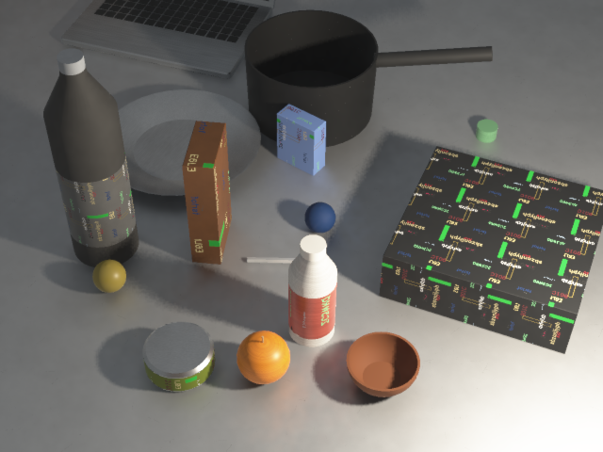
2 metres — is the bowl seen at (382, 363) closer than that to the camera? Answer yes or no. Yes.
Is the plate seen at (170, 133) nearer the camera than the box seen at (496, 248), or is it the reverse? The box.
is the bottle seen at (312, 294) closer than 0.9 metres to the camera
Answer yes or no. No.
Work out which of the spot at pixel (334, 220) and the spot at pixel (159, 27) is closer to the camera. The spot at pixel (334, 220).
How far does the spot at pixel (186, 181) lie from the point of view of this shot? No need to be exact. About 1.2 metres.
